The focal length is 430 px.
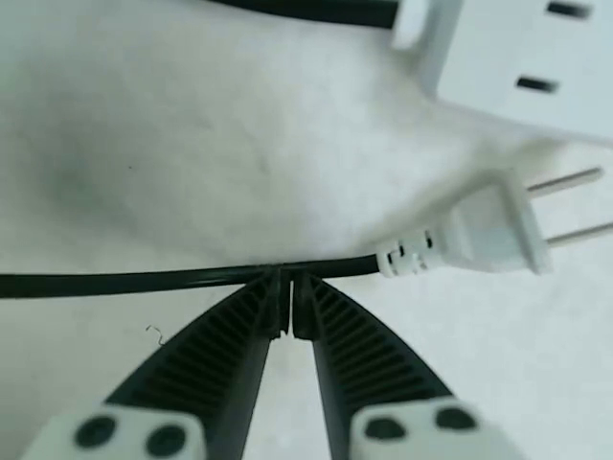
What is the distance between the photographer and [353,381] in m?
0.091

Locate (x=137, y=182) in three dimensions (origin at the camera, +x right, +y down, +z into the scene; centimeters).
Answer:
(-5.9, -1.6, 14.3)

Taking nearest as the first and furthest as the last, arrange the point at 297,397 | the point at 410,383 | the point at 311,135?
the point at 410,383, the point at 311,135, the point at 297,397

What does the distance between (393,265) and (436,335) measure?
41 mm

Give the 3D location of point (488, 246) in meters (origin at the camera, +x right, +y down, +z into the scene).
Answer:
(0.054, 0.005, 0.136)

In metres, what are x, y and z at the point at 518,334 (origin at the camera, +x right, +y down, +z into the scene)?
(0.079, 0.041, 0.169)

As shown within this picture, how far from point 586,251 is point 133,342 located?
6.65 inches

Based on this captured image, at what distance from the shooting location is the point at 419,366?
9.4 centimetres

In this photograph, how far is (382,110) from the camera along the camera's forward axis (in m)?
0.132

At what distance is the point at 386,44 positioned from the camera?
4.84 inches

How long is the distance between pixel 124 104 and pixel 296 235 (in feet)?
0.223

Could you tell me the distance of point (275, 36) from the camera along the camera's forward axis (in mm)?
122

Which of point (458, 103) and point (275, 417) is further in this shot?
point (275, 417)

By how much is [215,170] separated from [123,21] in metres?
0.048

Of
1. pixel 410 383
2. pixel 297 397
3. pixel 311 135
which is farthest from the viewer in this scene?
pixel 297 397

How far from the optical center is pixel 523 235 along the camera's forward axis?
0.130 m

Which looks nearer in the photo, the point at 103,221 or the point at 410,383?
the point at 410,383

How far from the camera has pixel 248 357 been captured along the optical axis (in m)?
0.100

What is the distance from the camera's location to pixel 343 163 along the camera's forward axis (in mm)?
140

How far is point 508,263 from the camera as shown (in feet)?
0.437

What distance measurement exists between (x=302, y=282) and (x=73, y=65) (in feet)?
0.298

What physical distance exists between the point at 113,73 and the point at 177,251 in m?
0.062
